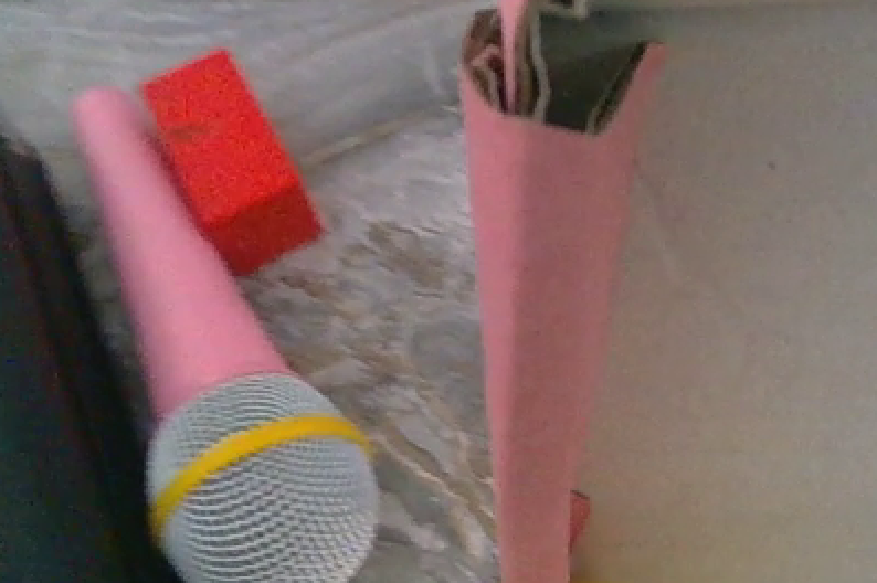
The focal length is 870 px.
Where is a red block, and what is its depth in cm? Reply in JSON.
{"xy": [235, 157], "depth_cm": 24.6}
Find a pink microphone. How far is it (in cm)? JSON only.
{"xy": [226, 422], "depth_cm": 19.0}
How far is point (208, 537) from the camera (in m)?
0.182
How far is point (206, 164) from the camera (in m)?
0.246
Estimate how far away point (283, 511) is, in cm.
18.5
